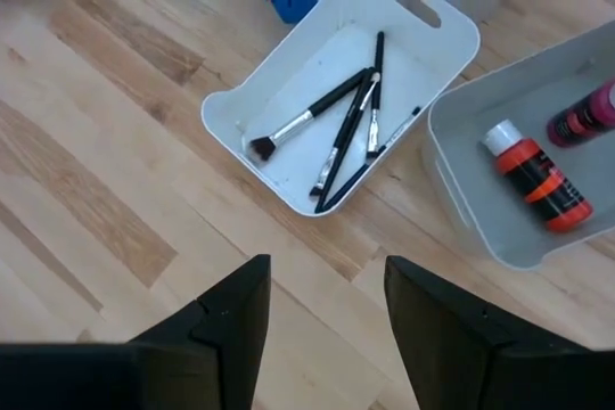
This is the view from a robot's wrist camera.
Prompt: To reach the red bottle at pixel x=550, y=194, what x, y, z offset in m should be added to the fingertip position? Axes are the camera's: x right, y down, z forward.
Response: (0.195, -0.029, 0.184)

